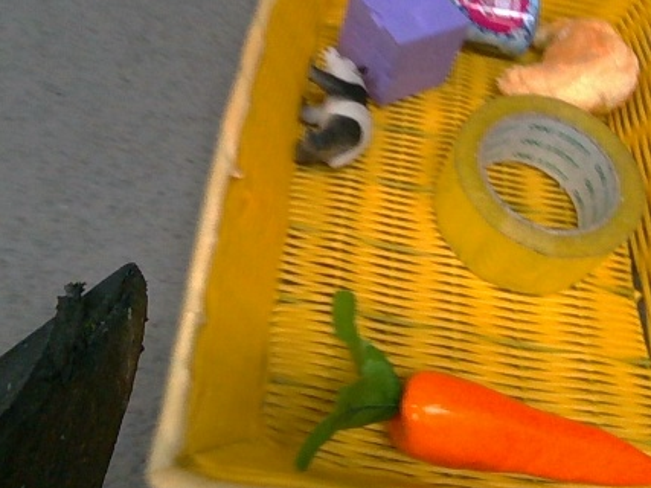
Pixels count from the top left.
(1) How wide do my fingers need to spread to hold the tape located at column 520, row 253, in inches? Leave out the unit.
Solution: 4.7
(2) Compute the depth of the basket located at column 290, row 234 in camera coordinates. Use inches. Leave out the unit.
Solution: 13.8
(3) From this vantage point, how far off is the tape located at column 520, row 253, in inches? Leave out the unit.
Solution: 12.5
